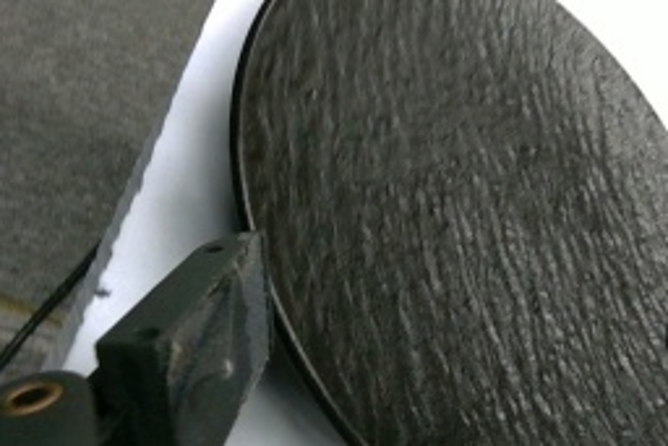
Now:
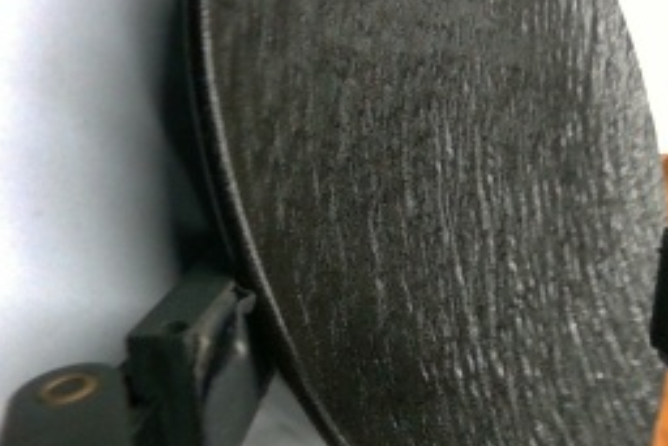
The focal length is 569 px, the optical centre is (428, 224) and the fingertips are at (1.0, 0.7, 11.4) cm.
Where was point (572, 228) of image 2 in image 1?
[610, 271]
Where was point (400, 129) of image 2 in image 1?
[418, 229]
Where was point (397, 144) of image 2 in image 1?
[418, 241]
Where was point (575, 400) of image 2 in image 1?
[634, 428]
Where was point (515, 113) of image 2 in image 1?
[530, 186]
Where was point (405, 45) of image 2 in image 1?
[412, 163]
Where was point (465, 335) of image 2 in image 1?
[505, 383]
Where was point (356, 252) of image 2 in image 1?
[389, 333]
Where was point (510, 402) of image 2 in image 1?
[559, 436]
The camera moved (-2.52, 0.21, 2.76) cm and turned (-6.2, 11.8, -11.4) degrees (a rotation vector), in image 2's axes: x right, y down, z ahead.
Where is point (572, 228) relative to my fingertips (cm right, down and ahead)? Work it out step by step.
Same point in image 1: (610, 271)
Lens distortion: small
Corrected for the turn = (610, 271) rotated by (6.2, -11.8, 11.4) degrees = (481, 231)
Parallax in x = 481 - 572 = -91 px
Pixels from centre = 481 - 428 = 53 px
Depth = (focal length · move right - pixels from centre · move ahead) / parallax = (569 · (-2.52) - 53 · 2.76) / (-91) = (-1433.88 - 146.28) / (-91) = -1580.16 / (-91) = 17.4 cm
Right of the camera = (x - centre x) · depth / focal length = (572 - 428) · 17.4 / 569 = 4.4 cm
Down from the camera = (y - centre y) · depth / focal length = (228 - 224) · 17.4 / 569 = 0.1 cm
Offset = (right, down, depth) - fingertips = (4.4, 0.1, 17.4) - (1.0, 0.7, 11.4) = (3.4, -0.6, 6.0) cm
Would closing now pinch that exact spot? no
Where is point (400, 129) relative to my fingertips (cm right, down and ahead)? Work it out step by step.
Same point in image 1: (418, 229)
Lens distortion: small
Corrected for the turn = (418, 229) rotated by (6.2, -11.8, 11.4) degrees = (304, 153)
Parallax in x = 304 - 400 = -96 px
Pixels from centre = 304 - 428 = -124 px
Depth = (focal length · move right - pixels from centre · move ahead) / parallax = (569 · (-2.52) - (-124) · 2.76) / (-96) = (-1433.88 - (-342.24)) / (-96) = -1091.64 / (-96) = 11.4 cm
Right of the camera = (x - centre x) · depth / focal length = (400 - 428) · 11.4 / 569 = -0.6 cm
Down from the camera = (y - centre y) · depth / focal length = (129 - 224) · 11.4 / 569 = -1.9 cm
Offset = (right, down, depth) - fingertips = (-0.6, -1.9, 11.4) - (1.0, 0.7, 11.4) = (-1.6, -2.6, 0.0) cm
Would closing now pinch that exact spot? no
